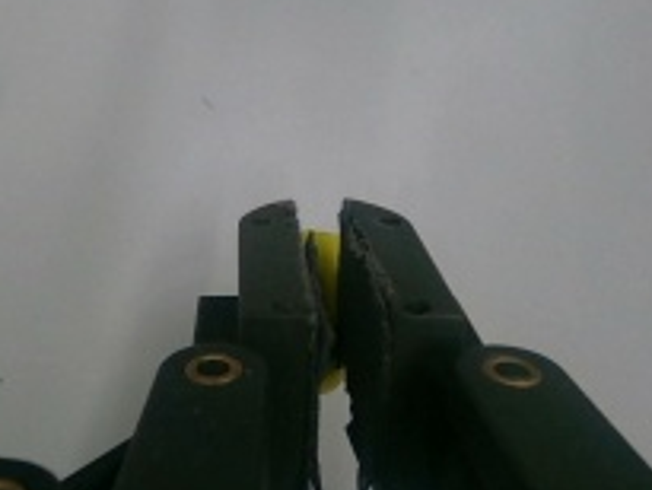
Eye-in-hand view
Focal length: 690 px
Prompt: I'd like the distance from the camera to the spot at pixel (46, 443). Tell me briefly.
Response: The distance between the lens and the spot at pixel (46, 443) is 0.122 meters.

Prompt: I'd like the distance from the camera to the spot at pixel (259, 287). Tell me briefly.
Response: The distance between the lens and the spot at pixel (259, 287) is 0.081 meters.

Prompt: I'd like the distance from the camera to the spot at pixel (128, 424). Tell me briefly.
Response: The distance between the lens and the spot at pixel (128, 424) is 0.125 meters.

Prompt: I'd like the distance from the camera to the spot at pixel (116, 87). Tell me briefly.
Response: The distance between the lens and the spot at pixel (116, 87) is 0.150 meters.

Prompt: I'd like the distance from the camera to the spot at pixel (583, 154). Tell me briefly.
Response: The distance between the lens and the spot at pixel (583, 154) is 0.160 meters.

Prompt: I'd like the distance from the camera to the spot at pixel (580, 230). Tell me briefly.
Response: The distance between the lens and the spot at pixel (580, 230) is 0.153 meters.

